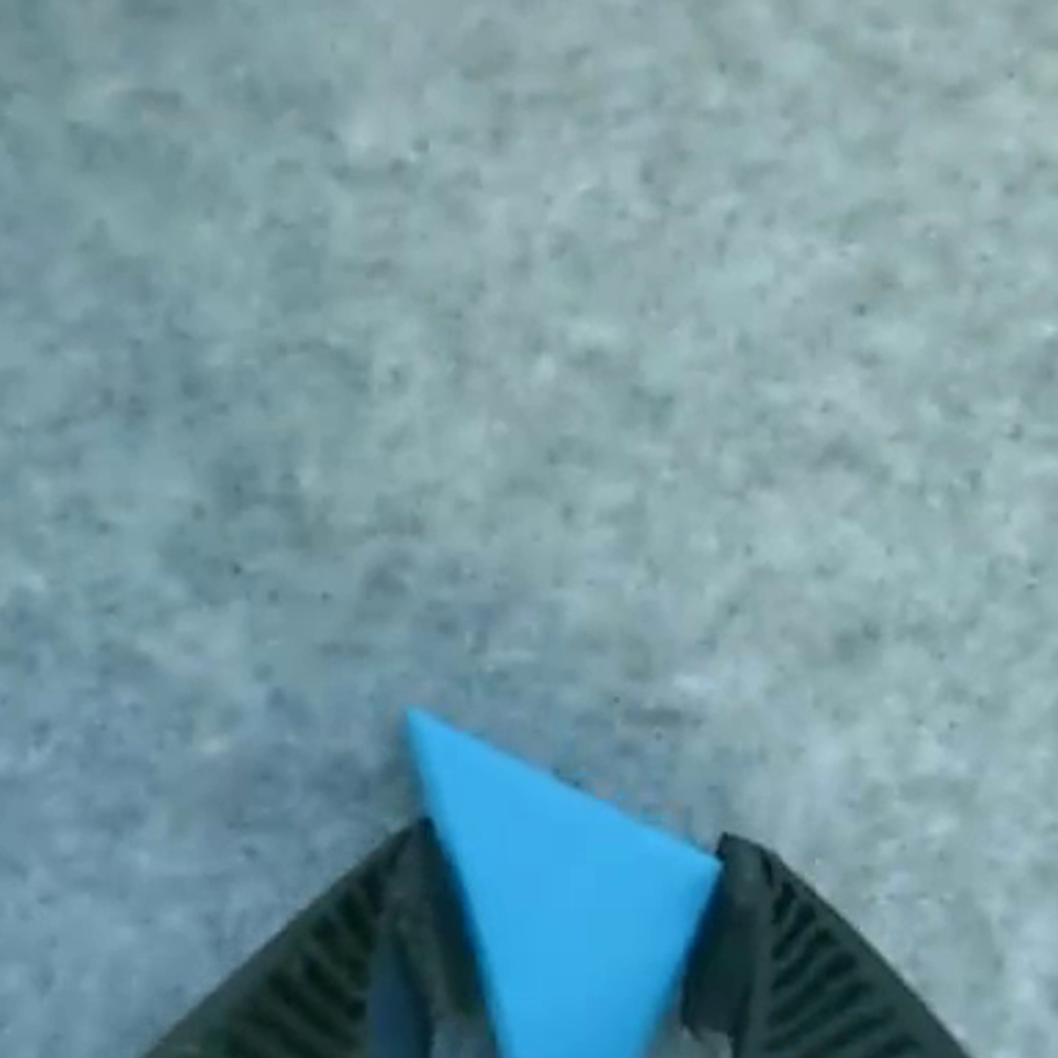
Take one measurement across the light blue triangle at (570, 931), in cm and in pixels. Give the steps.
Actual size ≈ 2.2 cm
Opposite edges: (479, 960), (716, 886)
Size in the image = √((716 - 479)² + (960 - 886)²) = 248 px
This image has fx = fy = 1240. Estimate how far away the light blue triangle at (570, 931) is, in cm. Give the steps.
Distance = focal length × actual size / size in the image = 1240 × 2.2 / 248 = 11.0 cm
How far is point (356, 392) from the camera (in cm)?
13.0
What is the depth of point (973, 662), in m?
0.127
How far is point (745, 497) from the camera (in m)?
0.130
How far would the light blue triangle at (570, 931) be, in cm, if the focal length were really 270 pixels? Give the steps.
Distance = focal length × actual size / size in the image = 270 × 2.2 / 248 = 2.4 cm
